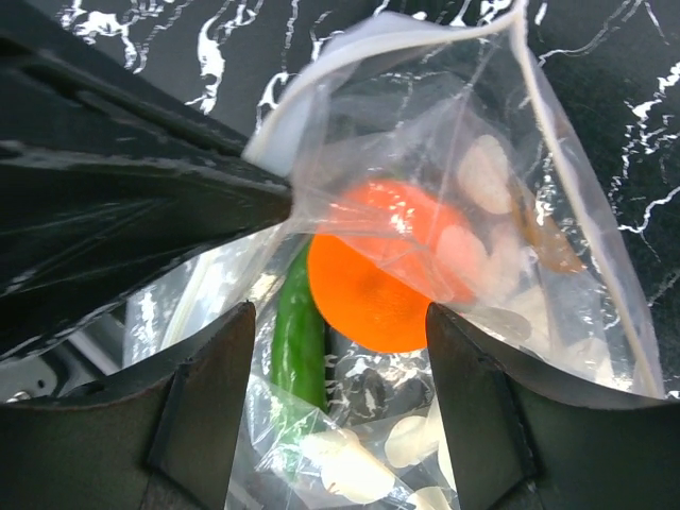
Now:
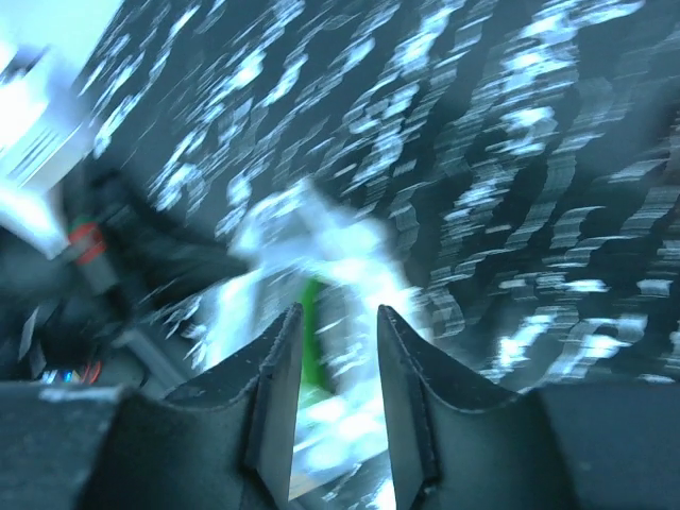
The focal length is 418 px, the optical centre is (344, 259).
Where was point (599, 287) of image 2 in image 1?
out of view
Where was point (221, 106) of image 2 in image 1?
out of view
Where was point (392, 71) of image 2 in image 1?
out of view
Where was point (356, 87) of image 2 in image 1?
out of view
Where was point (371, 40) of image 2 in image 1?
out of view
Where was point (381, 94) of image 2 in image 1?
out of view
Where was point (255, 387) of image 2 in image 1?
on the gripper
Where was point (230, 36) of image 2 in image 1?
out of view
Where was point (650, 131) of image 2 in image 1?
out of view
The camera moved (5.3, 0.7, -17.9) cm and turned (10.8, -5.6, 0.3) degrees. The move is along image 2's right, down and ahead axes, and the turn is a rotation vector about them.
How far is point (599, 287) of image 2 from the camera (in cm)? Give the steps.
Same point in image 1: out of view, so can't triangulate
Estimated depth ~ 32.8 cm
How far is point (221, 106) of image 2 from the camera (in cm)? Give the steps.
Same point in image 1: out of view, so can't triangulate
Estimated depth ~ 46.9 cm
